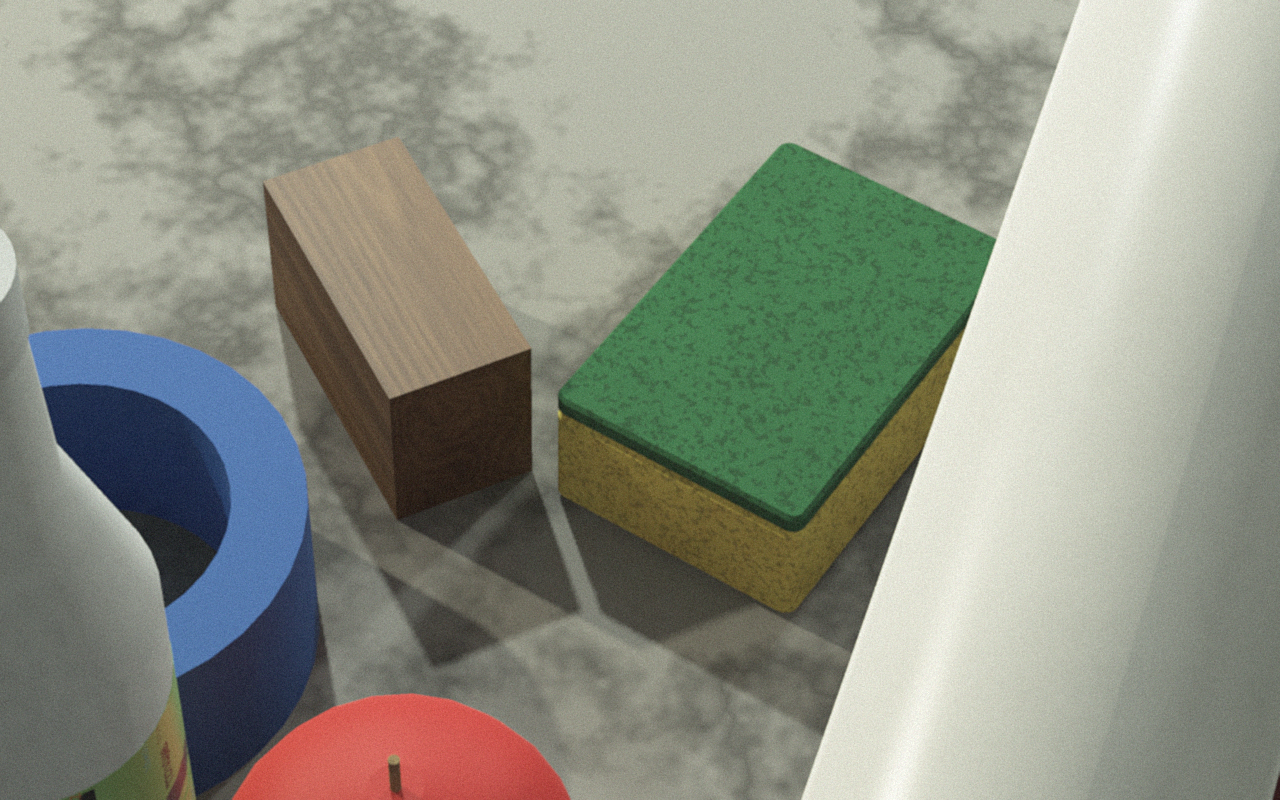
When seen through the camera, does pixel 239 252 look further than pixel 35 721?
Yes

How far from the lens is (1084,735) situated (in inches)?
16.16

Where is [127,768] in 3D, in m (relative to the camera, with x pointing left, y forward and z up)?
(0.097, 0.587, -0.070)

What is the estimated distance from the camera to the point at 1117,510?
1.408 ft

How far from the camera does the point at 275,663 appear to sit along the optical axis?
27.96 inches

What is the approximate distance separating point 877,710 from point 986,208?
1.426 ft

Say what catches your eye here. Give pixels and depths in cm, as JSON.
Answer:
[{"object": "sponge", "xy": [774, 376], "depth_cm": 75.2}]

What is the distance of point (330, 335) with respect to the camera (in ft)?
2.522

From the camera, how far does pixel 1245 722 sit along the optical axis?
425 millimetres

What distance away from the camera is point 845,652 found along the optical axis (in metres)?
0.747

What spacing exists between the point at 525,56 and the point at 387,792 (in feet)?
1.006

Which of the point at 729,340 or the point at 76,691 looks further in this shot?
the point at 729,340

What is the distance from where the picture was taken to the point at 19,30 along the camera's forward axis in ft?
2.894

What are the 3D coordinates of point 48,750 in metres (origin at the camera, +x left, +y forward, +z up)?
(0.109, 0.567, -0.064)

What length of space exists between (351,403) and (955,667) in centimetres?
37.3

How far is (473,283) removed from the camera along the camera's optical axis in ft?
2.491

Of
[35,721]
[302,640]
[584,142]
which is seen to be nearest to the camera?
[35,721]

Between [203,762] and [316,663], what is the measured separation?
0.044 metres
